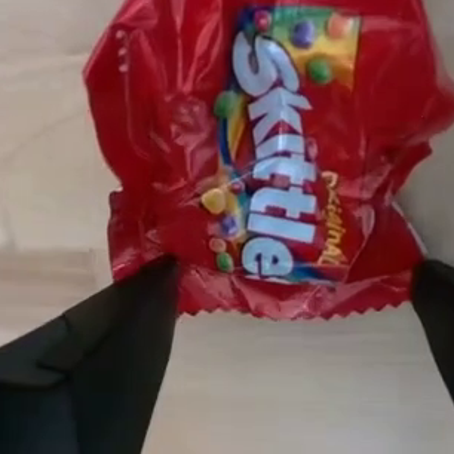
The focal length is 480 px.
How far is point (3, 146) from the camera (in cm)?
9.0
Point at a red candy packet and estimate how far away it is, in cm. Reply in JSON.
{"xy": [273, 89], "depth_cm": 7.2}
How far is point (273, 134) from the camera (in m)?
0.074
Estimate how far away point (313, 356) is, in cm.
9.8
